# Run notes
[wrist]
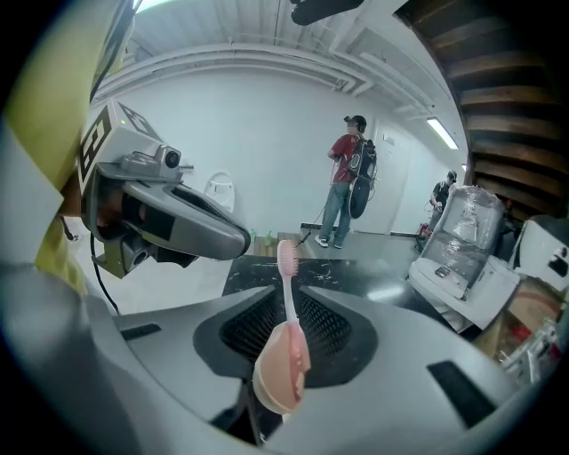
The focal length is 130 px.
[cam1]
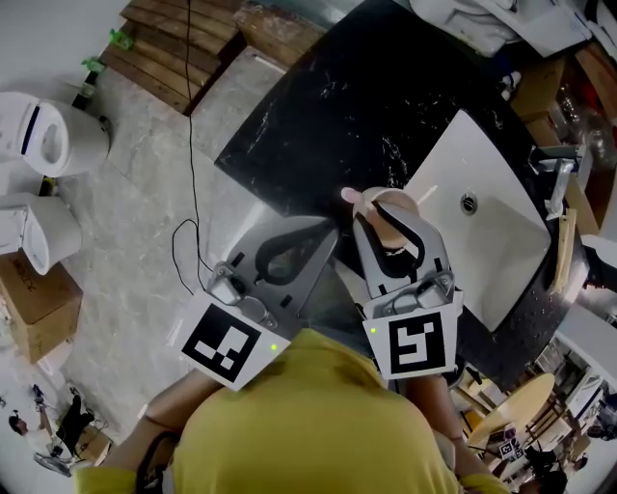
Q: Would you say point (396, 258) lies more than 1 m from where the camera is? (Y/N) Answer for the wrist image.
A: Y
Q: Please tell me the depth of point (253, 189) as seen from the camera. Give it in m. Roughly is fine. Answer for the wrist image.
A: That's 1.9 m.
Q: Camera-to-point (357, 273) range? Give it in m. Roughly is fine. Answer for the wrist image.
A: 0.3 m.
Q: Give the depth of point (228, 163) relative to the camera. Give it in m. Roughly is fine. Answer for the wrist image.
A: Estimated at 1.7 m.
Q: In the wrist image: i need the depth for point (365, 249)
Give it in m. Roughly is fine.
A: I'd estimate 1.9 m.
